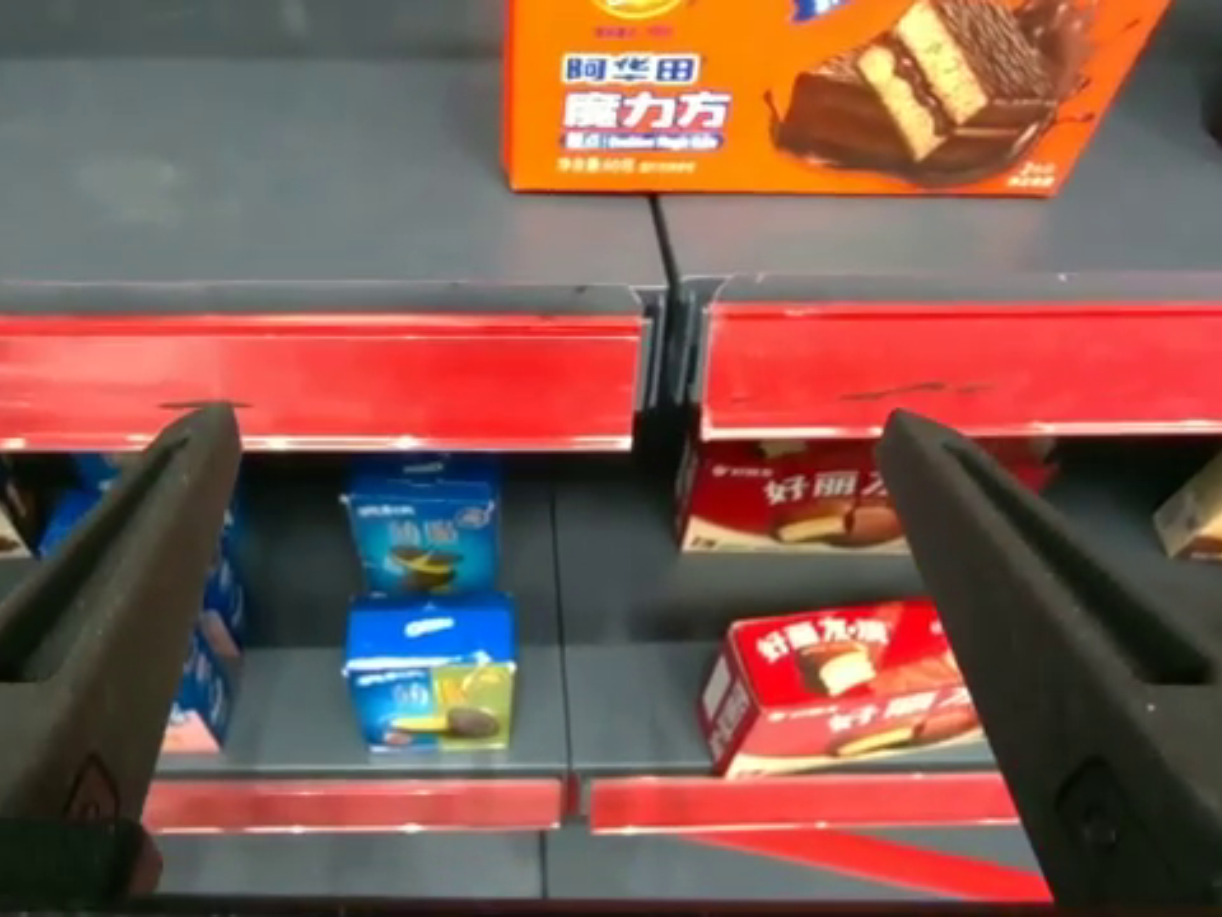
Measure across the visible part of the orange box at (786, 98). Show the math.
True size: about 17.7 cm
Opposite edges: (505, 98), (1111, 98)
Size in the image = 1111 - 505 = 606 px
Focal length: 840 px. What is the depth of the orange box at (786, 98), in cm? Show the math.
Depth = focal length * true size / size in the image = 840 * 17.7 / 606 = 24.5 cm
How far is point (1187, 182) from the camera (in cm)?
27.7
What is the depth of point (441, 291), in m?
0.236
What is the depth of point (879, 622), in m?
0.514
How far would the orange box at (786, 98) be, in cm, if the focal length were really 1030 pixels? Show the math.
Depth = focal length * true size / size in the image = 1030 * 17.7 / 606 = 30.1 cm
